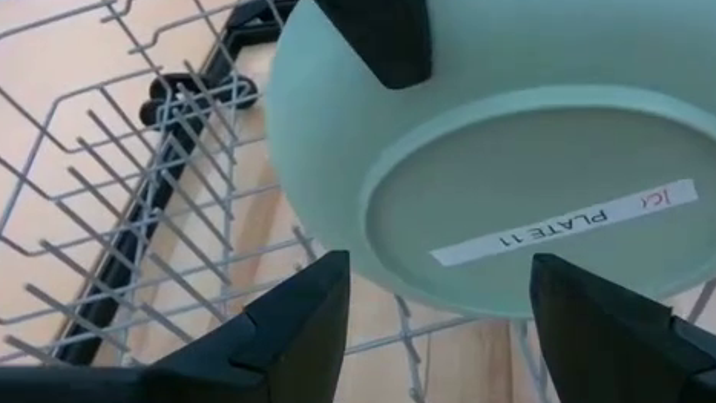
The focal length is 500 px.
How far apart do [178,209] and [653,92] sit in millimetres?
474

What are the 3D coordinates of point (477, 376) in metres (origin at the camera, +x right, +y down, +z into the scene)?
(0.080, 0.117, 0.329)

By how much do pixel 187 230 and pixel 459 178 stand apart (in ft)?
1.32

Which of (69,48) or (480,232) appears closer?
(480,232)

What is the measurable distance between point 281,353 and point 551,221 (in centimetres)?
11.5

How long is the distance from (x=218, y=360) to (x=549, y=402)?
0.30 metres

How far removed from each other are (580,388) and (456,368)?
0.882ft

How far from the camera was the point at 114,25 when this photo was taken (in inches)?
32.79

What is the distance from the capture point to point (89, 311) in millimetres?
456

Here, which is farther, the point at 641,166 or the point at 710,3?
the point at 641,166

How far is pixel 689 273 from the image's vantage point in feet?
0.54

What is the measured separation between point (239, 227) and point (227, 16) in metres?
0.41

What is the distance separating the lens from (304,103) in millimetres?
144

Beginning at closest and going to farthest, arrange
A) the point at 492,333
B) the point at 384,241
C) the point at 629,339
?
1. the point at 629,339
2. the point at 384,241
3. the point at 492,333

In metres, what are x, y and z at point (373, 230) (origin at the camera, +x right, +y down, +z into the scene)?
(0.005, 0.009, 0.159)

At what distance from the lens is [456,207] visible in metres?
0.15

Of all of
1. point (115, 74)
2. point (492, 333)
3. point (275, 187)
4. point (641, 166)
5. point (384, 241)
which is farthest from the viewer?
point (115, 74)

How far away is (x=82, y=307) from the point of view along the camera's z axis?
453 millimetres

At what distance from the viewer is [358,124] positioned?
0.14m

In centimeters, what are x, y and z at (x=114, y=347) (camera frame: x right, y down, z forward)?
(-20.3, 12.2, 43.4)

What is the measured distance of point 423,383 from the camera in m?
0.34

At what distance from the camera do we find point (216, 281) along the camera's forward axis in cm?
44.5

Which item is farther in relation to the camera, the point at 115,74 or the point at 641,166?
the point at 115,74
